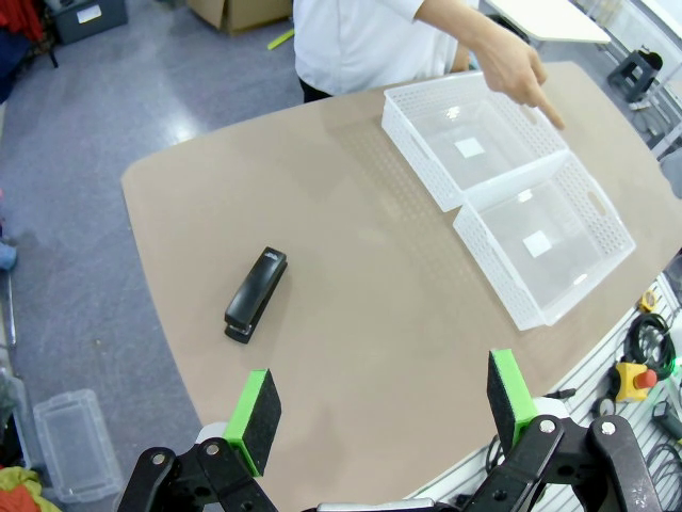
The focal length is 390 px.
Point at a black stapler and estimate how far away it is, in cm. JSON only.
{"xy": [247, 306], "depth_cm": 42.2}
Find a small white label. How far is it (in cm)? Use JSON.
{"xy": [86, 16], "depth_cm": 177.8}
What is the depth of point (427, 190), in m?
0.597
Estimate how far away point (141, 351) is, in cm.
127.1
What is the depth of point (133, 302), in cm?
133.8
